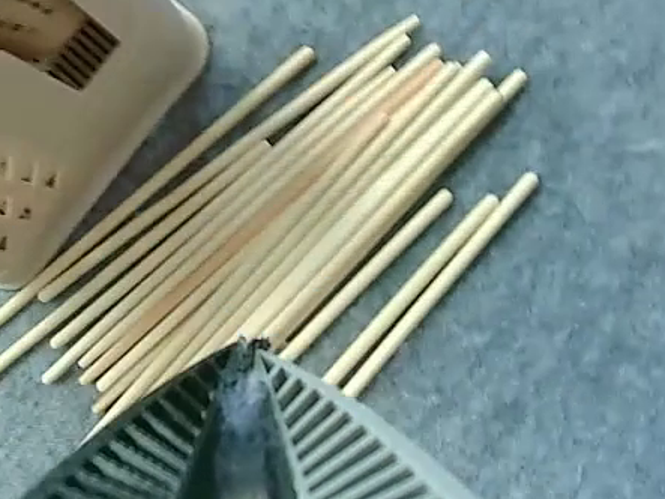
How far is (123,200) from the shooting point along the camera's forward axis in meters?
0.283

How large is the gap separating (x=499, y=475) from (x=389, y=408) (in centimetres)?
4.5

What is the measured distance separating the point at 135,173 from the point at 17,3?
10.7 cm

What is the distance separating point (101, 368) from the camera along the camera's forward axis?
0.279 meters

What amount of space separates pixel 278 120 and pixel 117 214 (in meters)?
0.078

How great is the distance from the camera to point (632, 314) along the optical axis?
24.3cm

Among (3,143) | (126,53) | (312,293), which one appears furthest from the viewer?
(312,293)

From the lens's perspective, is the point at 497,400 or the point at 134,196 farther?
the point at 134,196

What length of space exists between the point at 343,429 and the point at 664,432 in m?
0.178

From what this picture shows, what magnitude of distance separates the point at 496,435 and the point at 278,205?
11.7 centimetres

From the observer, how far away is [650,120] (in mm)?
245

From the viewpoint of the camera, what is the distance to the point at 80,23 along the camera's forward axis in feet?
0.680

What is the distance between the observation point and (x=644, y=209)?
24.4 centimetres

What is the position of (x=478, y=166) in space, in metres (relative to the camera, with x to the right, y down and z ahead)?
(0.054, -0.031, 0.256)

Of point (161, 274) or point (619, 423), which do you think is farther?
point (161, 274)

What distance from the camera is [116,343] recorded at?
0.909ft

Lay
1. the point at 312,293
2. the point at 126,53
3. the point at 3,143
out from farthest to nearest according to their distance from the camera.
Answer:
the point at 312,293 > the point at 126,53 > the point at 3,143

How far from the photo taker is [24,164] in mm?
227

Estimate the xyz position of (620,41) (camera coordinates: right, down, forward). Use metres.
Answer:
(0.102, -0.074, 0.249)

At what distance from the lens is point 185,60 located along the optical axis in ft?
0.880

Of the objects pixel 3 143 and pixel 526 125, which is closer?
pixel 3 143

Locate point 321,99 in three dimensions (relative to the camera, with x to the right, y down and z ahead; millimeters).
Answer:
(-4, -59, 270)
